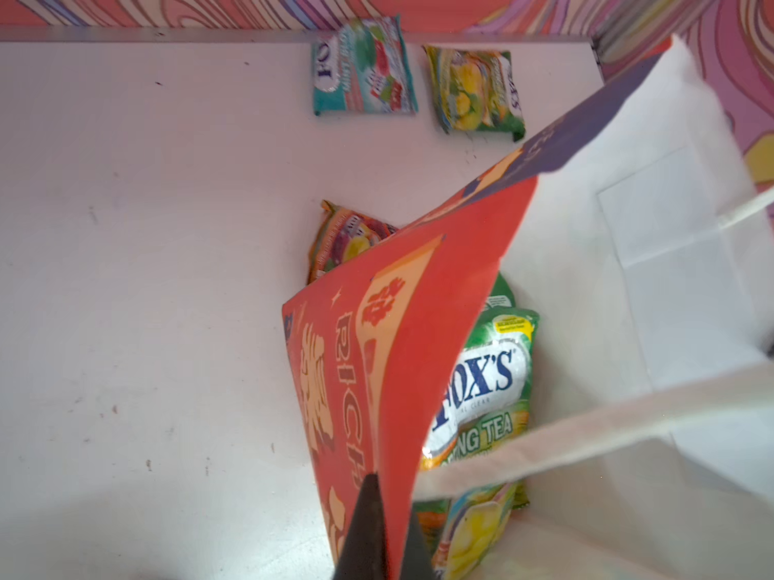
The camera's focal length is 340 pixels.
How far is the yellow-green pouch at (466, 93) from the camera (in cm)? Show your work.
Physical size ≈ 12.5 cm
Edges: (433, 99), (513, 85)
Size in the image = √((513 − 433)² + (99 − 85)²) = 81 px
Depth = focal length × physical size ÷ size in the image = 340 × 12.5 ÷ 81 = 52.5 cm
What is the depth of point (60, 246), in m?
0.37
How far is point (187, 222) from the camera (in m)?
0.40
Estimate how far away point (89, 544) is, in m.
0.33
